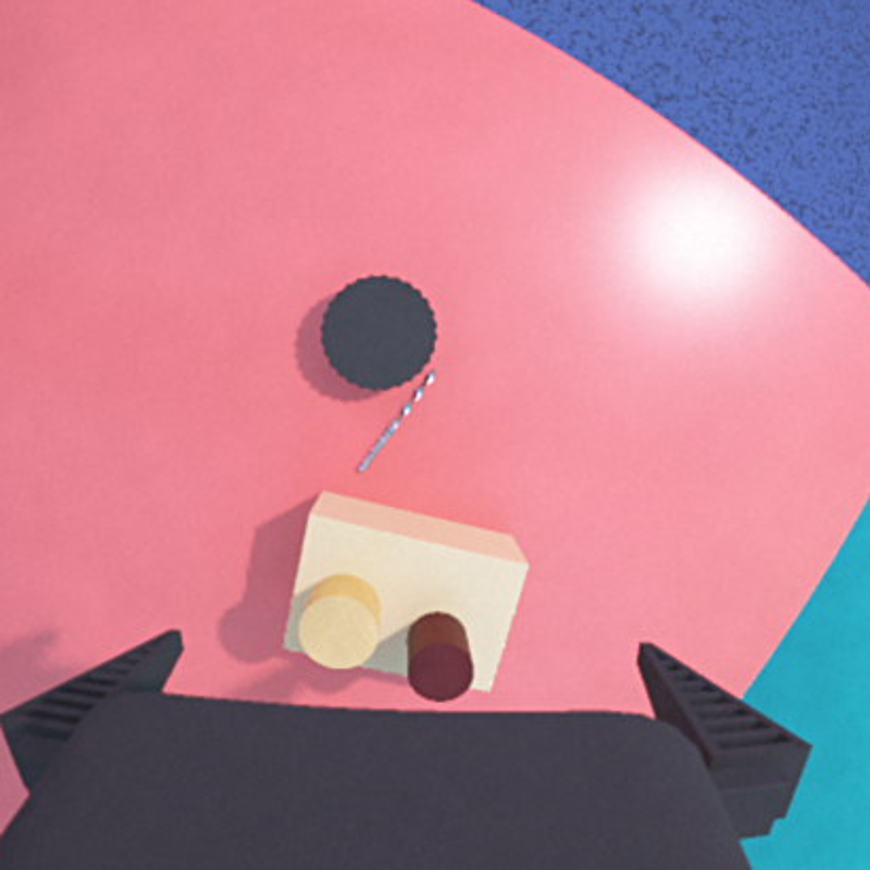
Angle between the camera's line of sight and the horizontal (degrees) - 82 degrees
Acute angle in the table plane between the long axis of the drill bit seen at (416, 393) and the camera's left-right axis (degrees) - 53 degrees
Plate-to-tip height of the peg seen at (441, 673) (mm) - 27 mm
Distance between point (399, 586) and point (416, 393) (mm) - 74 mm
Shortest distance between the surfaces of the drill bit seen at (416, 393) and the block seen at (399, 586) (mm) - 11 mm
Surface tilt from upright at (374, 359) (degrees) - 90 degrees
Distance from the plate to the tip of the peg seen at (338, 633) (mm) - 22 mm
